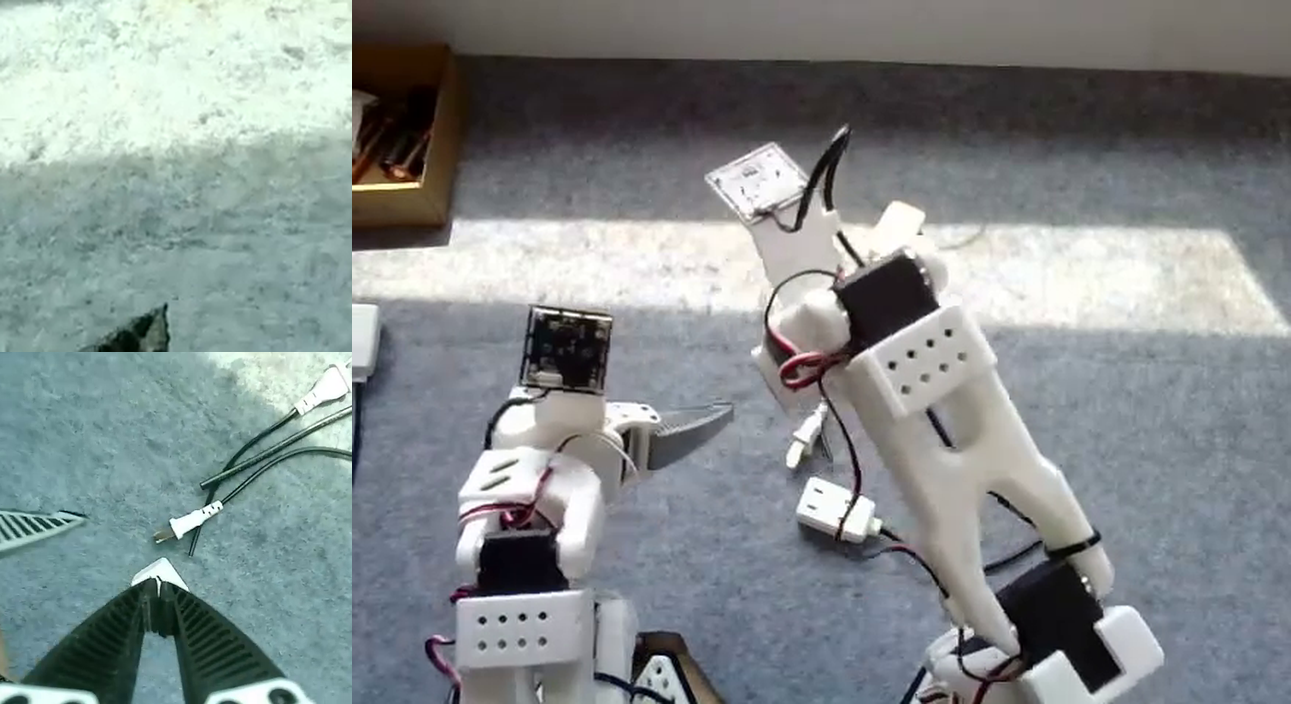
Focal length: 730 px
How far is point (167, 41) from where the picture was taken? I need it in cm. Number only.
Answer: 27.3
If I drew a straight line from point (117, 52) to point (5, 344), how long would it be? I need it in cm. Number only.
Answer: 11.4
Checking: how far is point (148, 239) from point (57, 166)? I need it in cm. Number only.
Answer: 4.5
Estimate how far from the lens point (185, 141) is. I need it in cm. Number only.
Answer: 24.9
